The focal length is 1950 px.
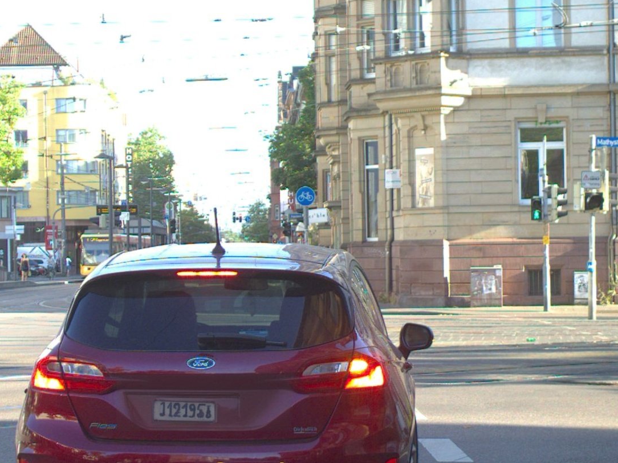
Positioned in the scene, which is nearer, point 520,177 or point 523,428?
point 523,428

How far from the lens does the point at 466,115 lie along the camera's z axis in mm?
49628

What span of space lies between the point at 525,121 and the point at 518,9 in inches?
110

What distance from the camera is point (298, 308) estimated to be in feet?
26.0

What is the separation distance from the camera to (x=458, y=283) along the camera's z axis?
4953cm

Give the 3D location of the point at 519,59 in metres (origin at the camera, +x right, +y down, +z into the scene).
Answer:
(5.31, -4.31, 49.49)

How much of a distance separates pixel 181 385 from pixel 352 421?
0.69 m

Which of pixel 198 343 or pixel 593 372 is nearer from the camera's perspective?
pixel 198 343

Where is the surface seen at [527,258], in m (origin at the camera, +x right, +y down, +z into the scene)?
(5.52, 0.67, 49.39)

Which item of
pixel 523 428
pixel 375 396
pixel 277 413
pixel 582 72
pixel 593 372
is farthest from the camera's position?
pixel 582 72

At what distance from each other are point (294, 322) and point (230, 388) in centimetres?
37

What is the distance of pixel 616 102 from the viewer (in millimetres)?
49240

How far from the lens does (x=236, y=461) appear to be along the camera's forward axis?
7.70 meters

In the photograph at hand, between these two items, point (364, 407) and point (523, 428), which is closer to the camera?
point (364, 407)

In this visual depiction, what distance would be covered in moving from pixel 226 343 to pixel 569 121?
42.5 m

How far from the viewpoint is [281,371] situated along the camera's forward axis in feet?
25.3

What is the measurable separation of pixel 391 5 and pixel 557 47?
4.44 metres

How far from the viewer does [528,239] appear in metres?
49.4

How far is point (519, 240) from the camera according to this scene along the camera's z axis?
49430 millimetres

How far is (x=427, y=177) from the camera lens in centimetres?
5040

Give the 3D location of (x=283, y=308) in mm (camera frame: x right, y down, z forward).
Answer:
(-105, 307, 7810)

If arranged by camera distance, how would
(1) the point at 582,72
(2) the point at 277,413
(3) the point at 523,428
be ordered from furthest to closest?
(1) the point at 582,72 → (3) the point at 523,428 → (2) the point at 277,413

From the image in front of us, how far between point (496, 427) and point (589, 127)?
34.3m
